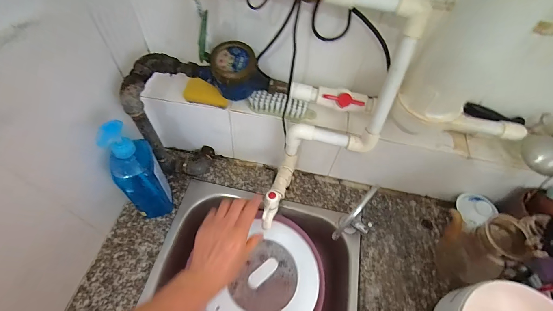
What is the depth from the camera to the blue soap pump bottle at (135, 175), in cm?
54.6
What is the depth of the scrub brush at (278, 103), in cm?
57.7
